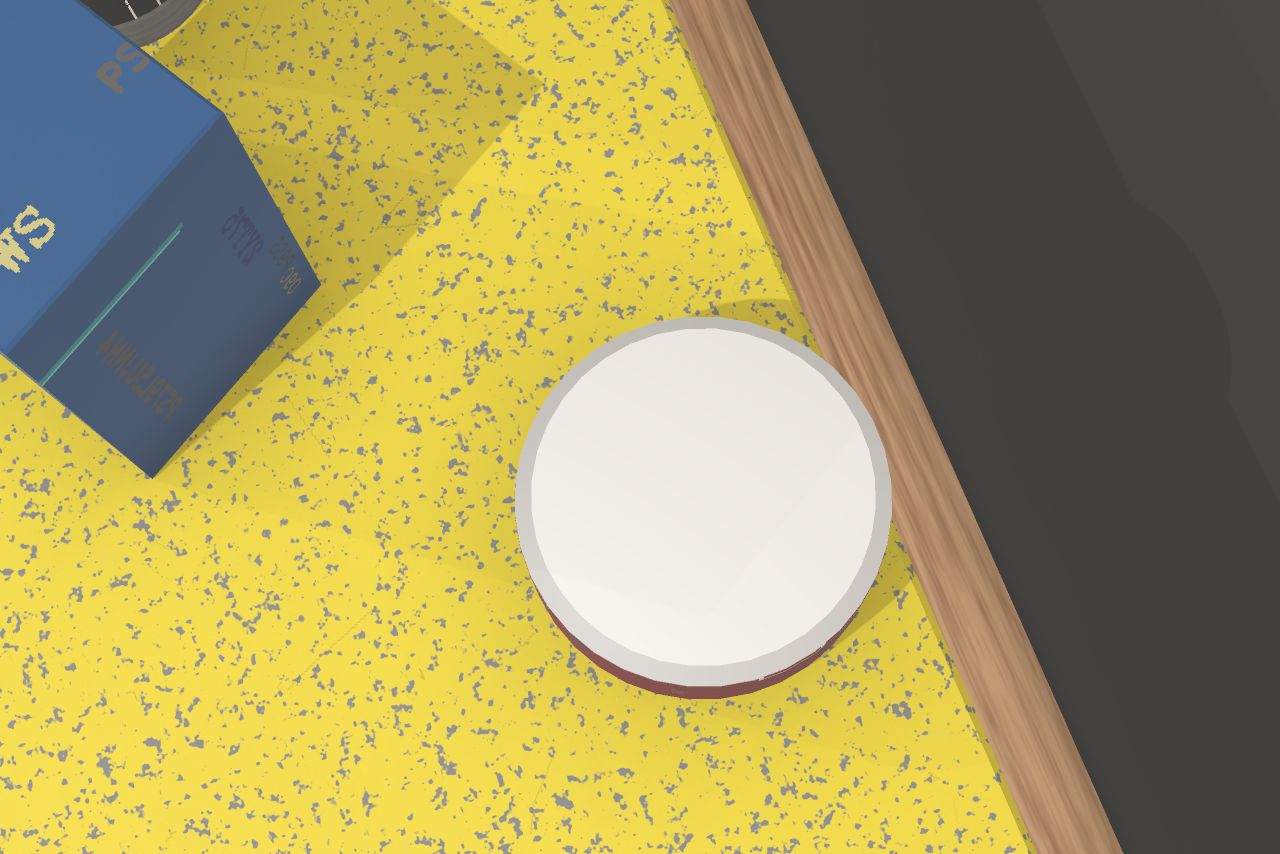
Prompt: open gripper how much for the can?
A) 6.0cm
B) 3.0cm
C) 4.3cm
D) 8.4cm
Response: D

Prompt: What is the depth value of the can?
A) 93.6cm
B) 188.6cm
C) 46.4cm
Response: C

